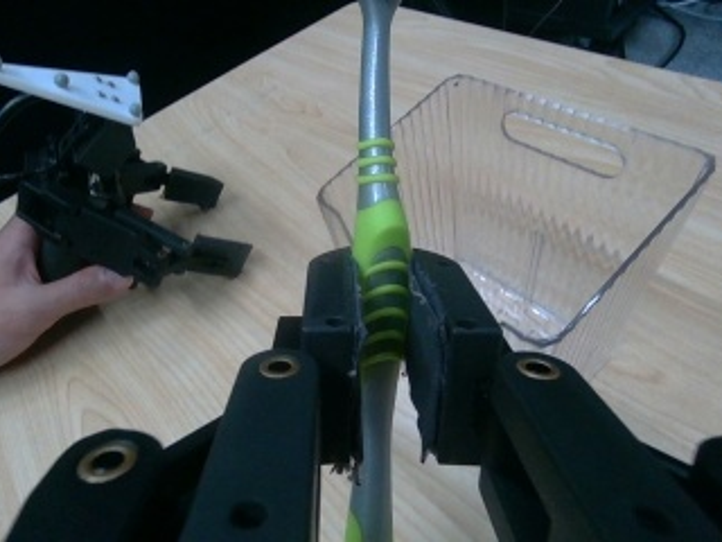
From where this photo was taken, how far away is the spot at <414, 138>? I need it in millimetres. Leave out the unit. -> 234
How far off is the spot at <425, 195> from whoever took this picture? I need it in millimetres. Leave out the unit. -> 262
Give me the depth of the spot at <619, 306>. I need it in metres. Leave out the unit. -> 0.179
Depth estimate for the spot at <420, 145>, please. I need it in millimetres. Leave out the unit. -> 238
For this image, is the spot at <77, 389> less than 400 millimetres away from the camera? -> Yes.
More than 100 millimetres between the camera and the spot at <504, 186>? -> Yes.
